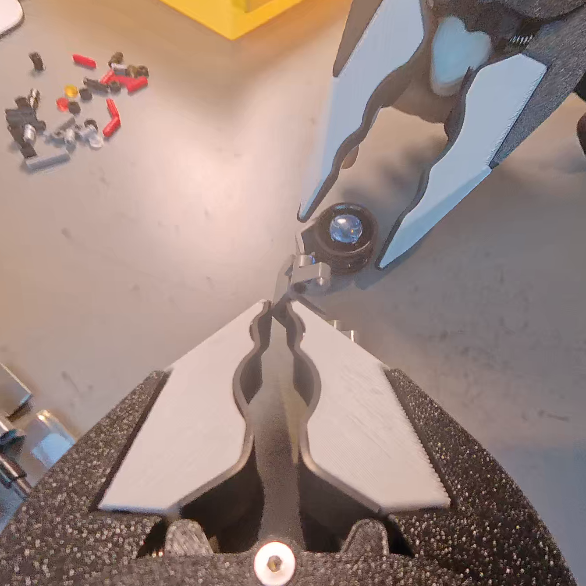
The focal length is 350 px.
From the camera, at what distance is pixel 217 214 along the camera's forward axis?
0.22 m

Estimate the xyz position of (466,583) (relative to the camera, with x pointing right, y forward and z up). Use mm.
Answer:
(25, 45, -41)

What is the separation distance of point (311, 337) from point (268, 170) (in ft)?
0.54

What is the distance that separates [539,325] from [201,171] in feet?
0.74

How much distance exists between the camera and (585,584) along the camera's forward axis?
0.451ft

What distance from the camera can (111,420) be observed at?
7.6cm

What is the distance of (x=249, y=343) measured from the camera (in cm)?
10.6

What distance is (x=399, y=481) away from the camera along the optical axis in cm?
6.4

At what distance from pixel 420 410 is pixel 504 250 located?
19.2cm

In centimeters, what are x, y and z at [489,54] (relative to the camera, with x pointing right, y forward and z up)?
(9.2, 18.5, 10.9)

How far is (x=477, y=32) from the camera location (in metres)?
0.18

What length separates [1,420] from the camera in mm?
129

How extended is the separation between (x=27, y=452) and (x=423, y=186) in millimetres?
209

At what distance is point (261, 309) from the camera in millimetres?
126

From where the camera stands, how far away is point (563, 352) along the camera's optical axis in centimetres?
19.9

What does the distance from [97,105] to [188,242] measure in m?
0.13

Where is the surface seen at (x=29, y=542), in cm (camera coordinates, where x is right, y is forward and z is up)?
(-4.3, 5.2, -4.1)
